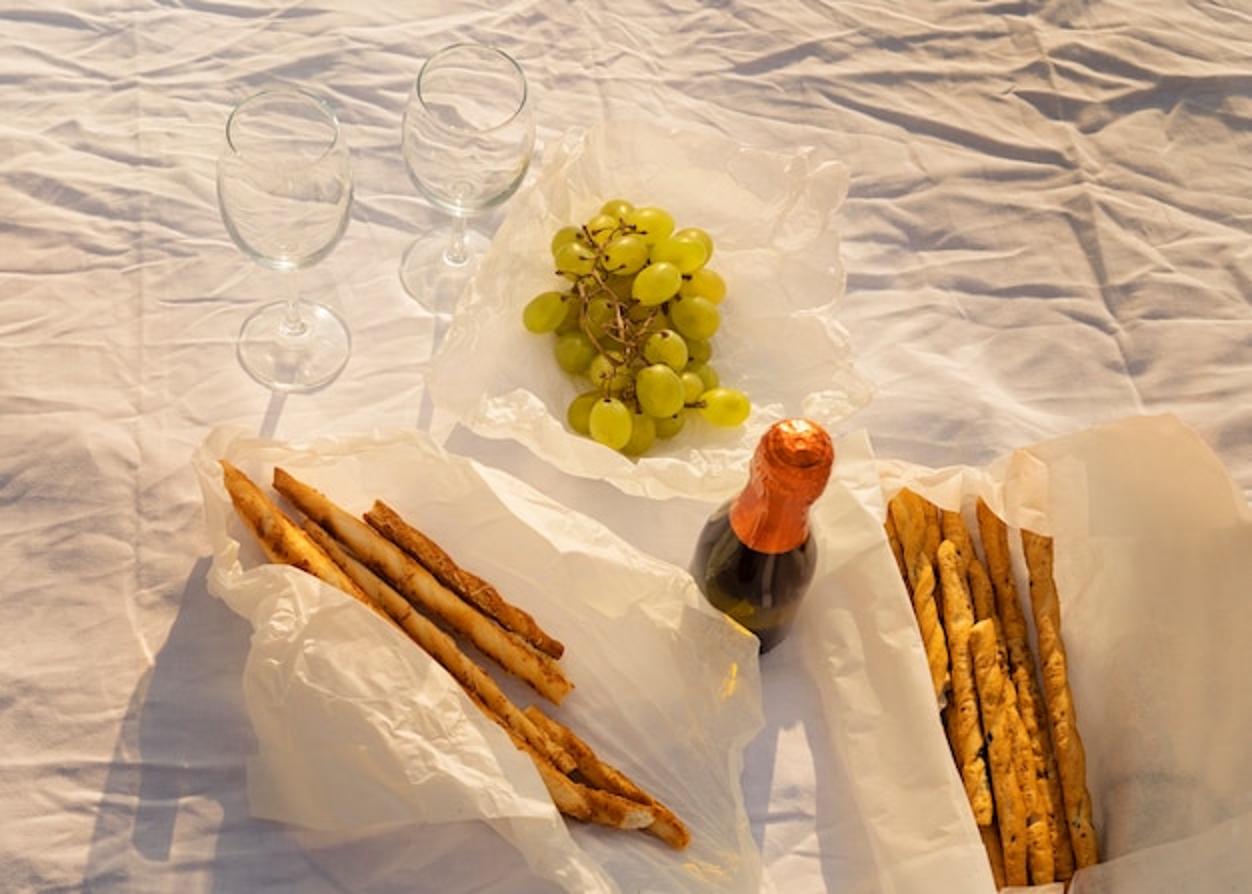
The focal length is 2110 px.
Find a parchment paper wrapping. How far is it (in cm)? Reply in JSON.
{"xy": [749, 339], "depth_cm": 120.8}
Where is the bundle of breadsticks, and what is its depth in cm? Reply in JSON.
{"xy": [443, 633], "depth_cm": 107.0}
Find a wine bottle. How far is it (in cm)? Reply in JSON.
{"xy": [767, 533], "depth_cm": 102.1}
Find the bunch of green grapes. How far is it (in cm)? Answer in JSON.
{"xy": [637, 327], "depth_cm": 116.6}
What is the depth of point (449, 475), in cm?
111.7
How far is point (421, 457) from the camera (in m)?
1.119
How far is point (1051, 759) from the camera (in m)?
1.076
